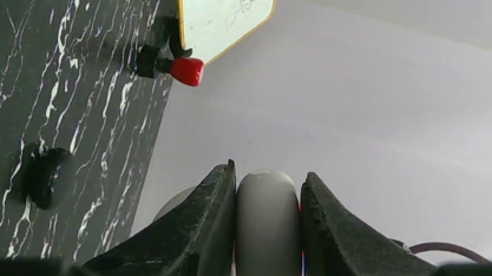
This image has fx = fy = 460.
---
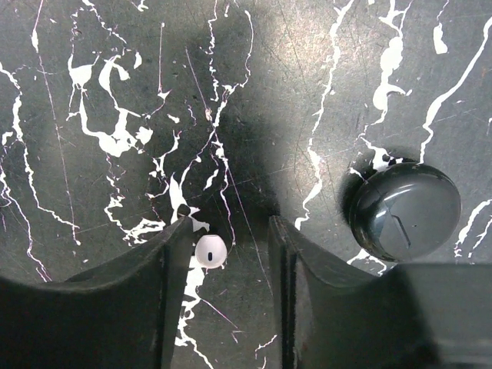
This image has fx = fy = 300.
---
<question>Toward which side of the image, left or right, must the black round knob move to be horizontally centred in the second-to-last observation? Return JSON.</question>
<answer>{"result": "right"}</answer>
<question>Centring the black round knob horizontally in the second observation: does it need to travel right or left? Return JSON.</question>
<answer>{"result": "left"}</answer>
